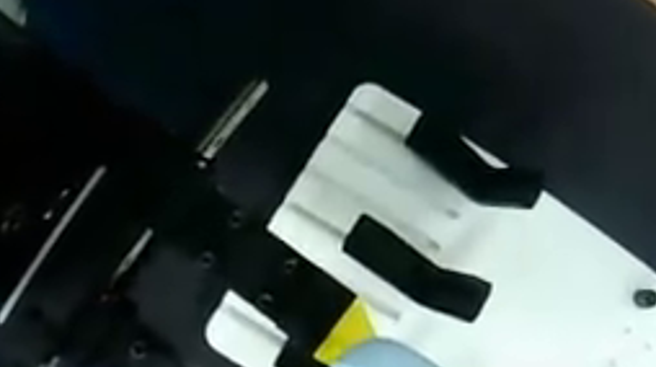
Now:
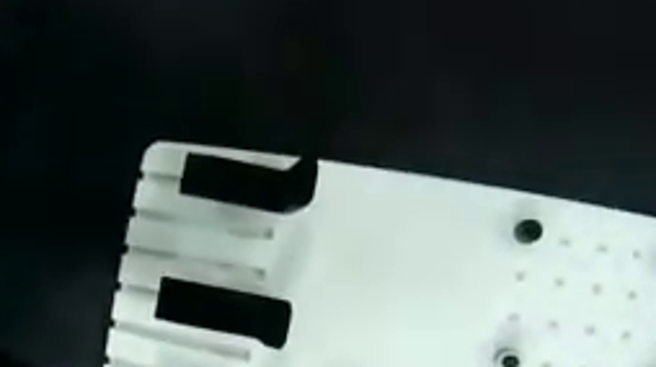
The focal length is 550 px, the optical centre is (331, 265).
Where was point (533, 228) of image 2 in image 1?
[651, 299]
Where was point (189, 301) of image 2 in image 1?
[383, 247]
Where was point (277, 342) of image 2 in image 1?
[466, 314]
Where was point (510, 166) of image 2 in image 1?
[643, 242]
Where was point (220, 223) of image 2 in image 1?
[414, 186]
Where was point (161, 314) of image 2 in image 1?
[348, 248]
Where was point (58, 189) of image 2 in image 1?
[237, 79]
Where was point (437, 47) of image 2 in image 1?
[620, 124]
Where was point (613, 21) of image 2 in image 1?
out of view
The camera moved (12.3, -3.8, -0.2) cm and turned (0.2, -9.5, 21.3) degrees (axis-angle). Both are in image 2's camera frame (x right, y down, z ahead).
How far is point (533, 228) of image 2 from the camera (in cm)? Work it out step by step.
Match in image 1: (651, 299)
Lens distortion: too large to triangulate
Estimated depth ≈ 24.0 cm
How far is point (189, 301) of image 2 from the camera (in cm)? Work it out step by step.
Match in image 1: (383, 247)
Lens distortion: small
Corrected for the turn = (383, 247) rotated by (-0.2, 9.5, -21.3) degrees = (465, 213)
Disparity in x = 465 - 189 = 276 px
Pixels from centre = 465 - 331 = 134 px
Depth = (focal length · move right - pixels from centre · move ahead) / disparity = (550 · 12.3 - 134 · (-0.2)) / 276 = (6765 - (-26.8)) / 276 = 6791.8 / 276 = 24.6 cm
